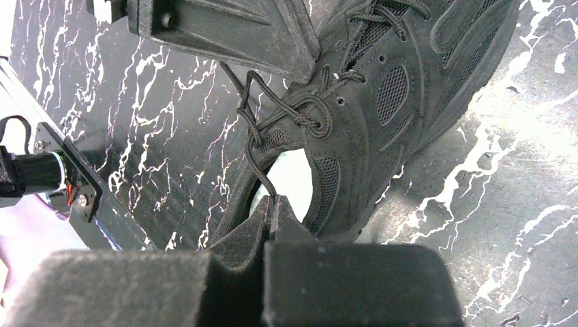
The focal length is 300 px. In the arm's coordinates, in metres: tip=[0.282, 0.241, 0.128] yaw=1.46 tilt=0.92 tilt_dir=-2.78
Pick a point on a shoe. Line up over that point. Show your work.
Shoe: pixel (412, 51)
Spot straight below the gripper: (293, 195)
Offset right in the picture: about 0.058 m
Offset up in the picture: about 0.075 m
Picture right, in the arm's axes = (cos(yaw), sin(yaw)) = (cos(1.46), sin(1.46)) = (0.111, 0.994)
Picture up, in the arm's axes = (-sin(yaw), cos(yaw)) = (-0.994, 0.111)
Move = offset right * picture right + offset up * picture up = 0.058 * (0.111, 0.994) + 0.075 * (-0.994, 0.111) = (-0.068, 0.066) m
Goal = tip + move = (0.282, 0.241) + (-0.068, 0.066) = (0.214, 0.307) m
Distance to move = sqrt((-0.068)^2 + 0.066^2) = 0.095 m
Already lined up (within 0.02 m)? 0.095 >= 0.02, so no
